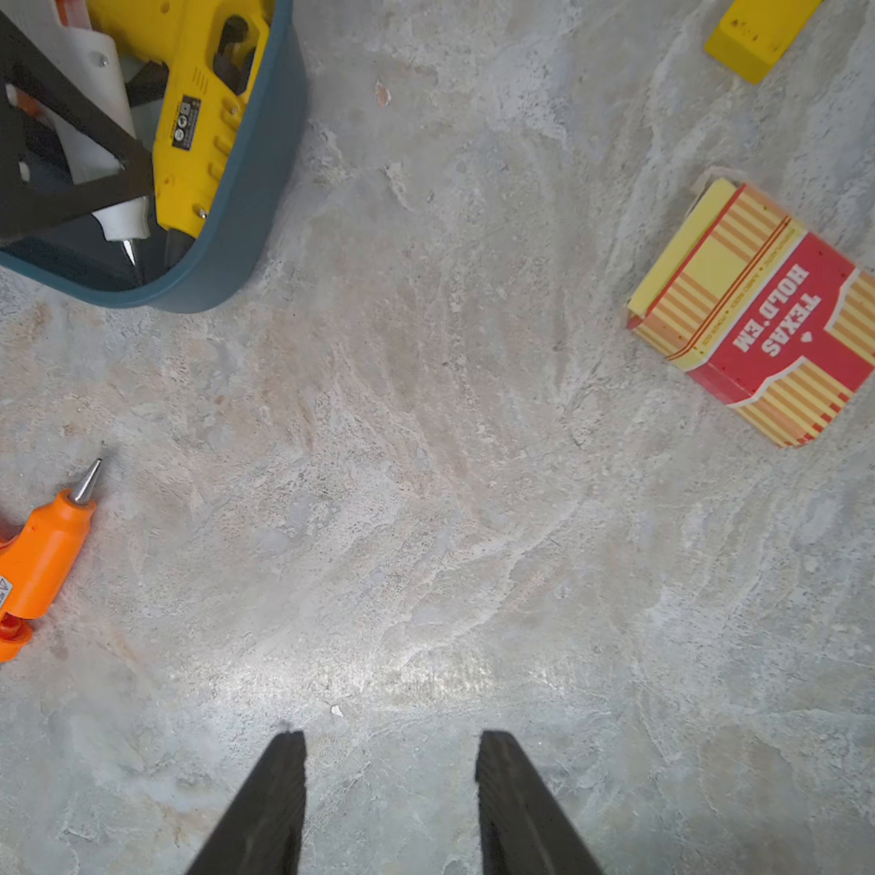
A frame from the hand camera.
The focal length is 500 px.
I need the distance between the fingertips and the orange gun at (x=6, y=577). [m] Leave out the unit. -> 0.282
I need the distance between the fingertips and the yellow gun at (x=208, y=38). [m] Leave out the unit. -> 0.261
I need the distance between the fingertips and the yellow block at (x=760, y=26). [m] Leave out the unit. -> 0.305
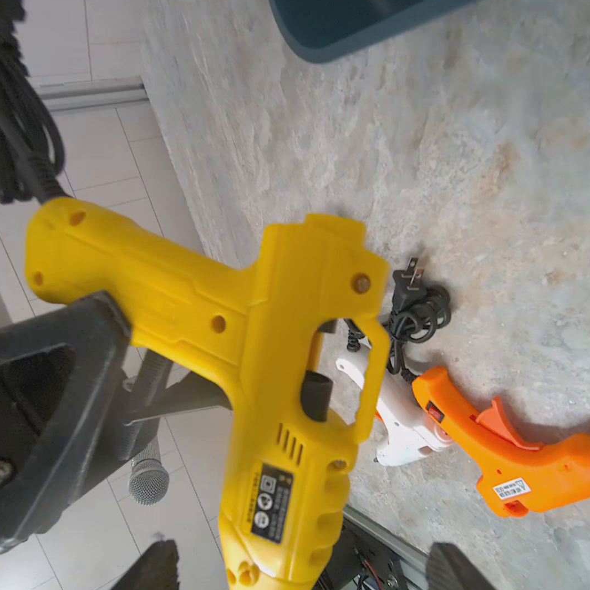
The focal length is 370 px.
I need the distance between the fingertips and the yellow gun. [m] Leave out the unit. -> 0.063
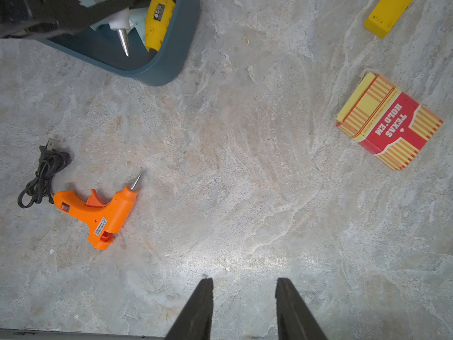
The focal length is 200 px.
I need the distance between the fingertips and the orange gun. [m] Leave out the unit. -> 0.290
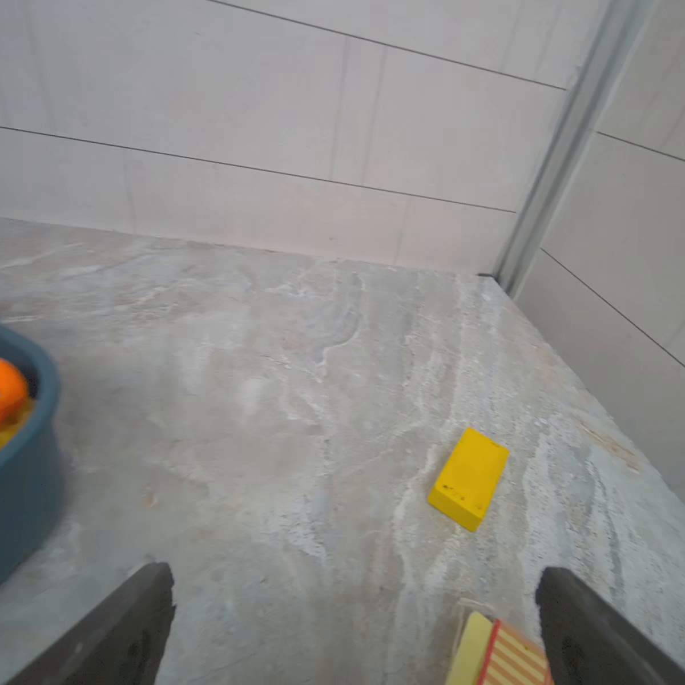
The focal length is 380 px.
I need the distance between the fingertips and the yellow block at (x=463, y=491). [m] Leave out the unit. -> 0.143
